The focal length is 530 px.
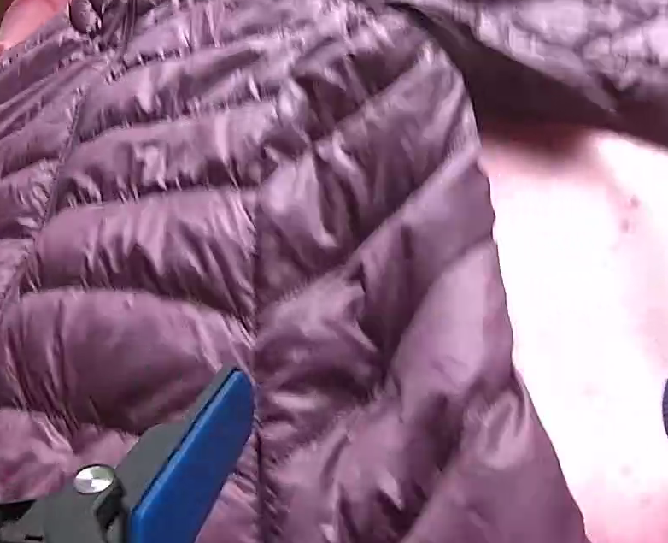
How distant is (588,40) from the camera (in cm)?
18.5

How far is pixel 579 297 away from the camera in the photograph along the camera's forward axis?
0.151m

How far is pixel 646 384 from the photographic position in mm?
128

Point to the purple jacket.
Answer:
(251,188)

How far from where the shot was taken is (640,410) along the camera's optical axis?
4.91 inches

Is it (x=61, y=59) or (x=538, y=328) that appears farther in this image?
(x=61, y=59)

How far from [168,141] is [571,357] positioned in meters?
0.176

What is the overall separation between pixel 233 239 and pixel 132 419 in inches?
2.85

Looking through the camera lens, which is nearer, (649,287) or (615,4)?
(649,287)

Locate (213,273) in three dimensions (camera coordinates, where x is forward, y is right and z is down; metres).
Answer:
(0.172, -0.040, 0.001)

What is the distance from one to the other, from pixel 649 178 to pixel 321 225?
0.120 m

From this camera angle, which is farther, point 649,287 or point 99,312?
point 99,312

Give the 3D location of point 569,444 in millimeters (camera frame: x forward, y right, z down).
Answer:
(128, 62, 49)

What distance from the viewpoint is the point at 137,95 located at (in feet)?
0.801

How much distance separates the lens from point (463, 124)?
17.0 cm

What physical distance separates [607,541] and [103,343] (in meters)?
0.171

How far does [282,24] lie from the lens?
23.8 cm

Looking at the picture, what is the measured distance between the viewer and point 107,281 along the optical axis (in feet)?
0.618
